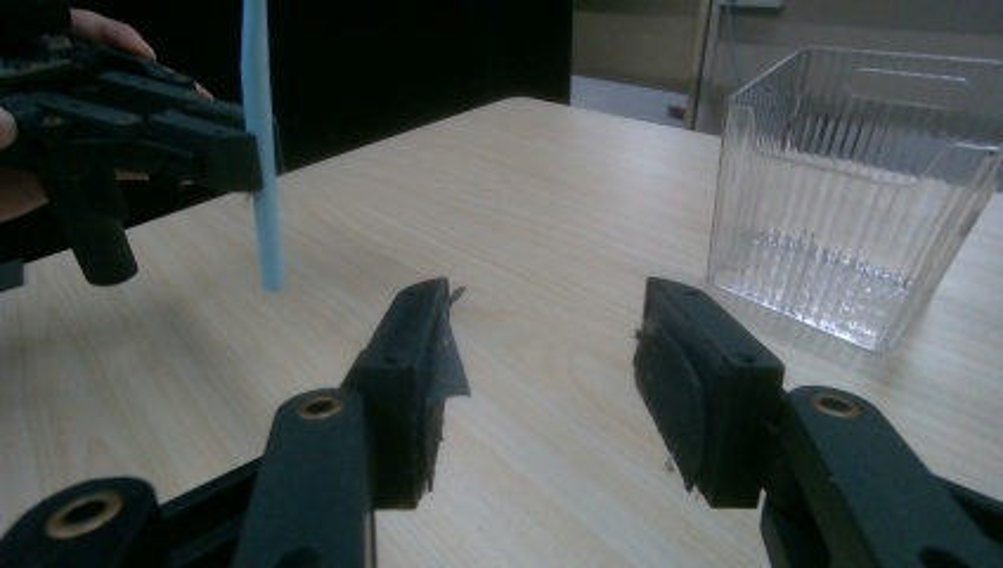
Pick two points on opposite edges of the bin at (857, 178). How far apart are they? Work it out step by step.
True size ≈ 15.1 cm
Edges: (842, 338), (871, 51)
Size in pixels = √((871 - 842)² + (338 - 51)²) = 288 px
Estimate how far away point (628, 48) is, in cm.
173.1
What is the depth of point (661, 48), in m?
1.645
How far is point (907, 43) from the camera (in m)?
1.206
